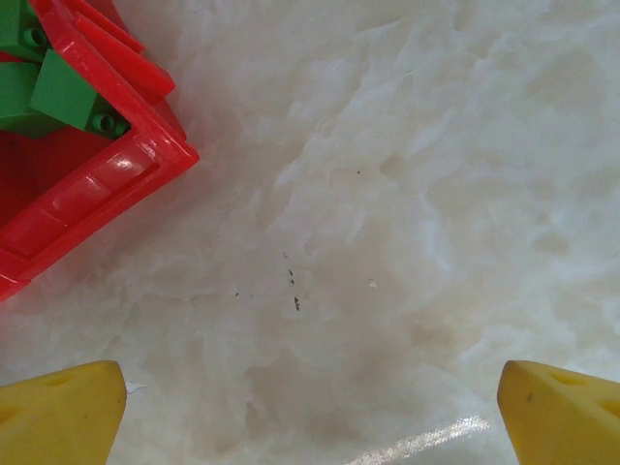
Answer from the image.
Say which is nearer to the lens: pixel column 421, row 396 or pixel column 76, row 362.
pixel column 421, row 396
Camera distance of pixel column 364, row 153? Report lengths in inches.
7
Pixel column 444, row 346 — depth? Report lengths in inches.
7
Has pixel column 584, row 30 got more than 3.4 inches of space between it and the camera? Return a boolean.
True
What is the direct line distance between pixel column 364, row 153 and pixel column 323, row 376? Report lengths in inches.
4
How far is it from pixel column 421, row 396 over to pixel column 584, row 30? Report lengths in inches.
7
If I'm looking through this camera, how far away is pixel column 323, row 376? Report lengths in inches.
8
